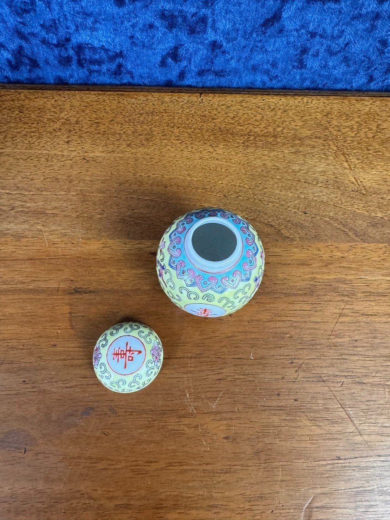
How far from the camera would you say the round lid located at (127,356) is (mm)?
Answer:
~504 mm
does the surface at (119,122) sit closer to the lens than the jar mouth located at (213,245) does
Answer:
no
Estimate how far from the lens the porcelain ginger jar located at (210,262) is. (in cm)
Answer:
~46.1 cm
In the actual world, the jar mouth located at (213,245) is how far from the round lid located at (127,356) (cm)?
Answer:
~12.7 cm
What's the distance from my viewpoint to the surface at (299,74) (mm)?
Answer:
~649 mm
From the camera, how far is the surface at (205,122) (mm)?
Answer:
~618 mm
